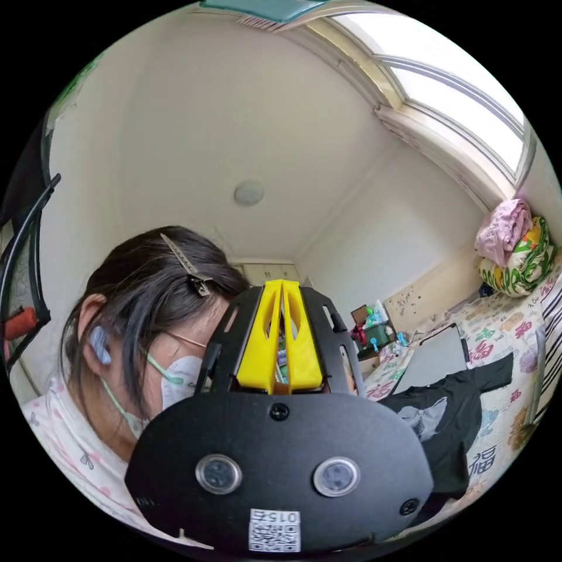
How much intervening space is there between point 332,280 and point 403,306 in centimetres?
194.2

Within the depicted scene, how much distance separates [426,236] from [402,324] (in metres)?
1.816

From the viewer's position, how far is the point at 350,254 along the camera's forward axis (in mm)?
3884

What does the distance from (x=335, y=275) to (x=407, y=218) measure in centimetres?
224.4

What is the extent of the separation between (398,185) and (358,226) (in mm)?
1388

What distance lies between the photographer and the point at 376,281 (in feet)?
10.981

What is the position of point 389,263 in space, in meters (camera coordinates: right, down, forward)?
(2.316, -0.482, 3.103)

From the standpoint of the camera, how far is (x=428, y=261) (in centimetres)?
241.1

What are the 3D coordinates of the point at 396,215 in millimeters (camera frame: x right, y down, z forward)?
(2493, -1524, 2901)

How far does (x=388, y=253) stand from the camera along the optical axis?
3108 millimetres

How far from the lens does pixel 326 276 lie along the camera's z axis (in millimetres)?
4483

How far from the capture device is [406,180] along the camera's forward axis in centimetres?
254.6

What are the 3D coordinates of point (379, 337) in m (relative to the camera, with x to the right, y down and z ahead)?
(1.948, 1.009, 2.852)

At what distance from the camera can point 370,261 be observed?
3.454 metres

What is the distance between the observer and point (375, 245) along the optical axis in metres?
3.345

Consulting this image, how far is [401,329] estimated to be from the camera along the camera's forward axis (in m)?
2.689

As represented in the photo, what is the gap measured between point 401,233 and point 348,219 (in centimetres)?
146.5

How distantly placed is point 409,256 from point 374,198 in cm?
160.0
